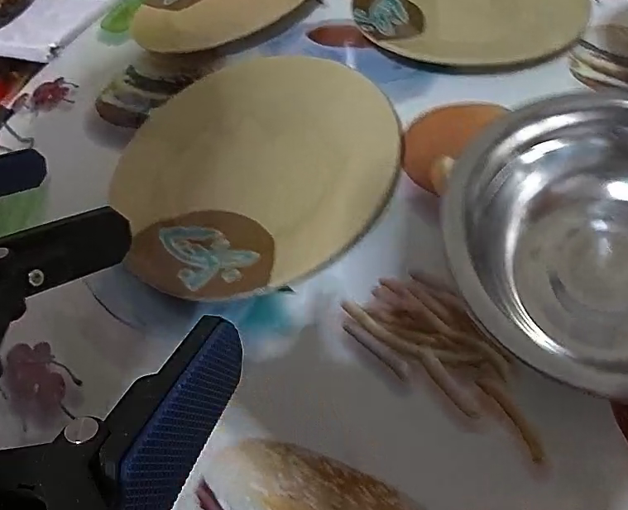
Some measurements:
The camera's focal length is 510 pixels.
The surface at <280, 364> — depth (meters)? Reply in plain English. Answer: The surface at <280, 364> is at a depth of 0.194 m.
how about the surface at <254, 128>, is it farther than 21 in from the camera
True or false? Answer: False.
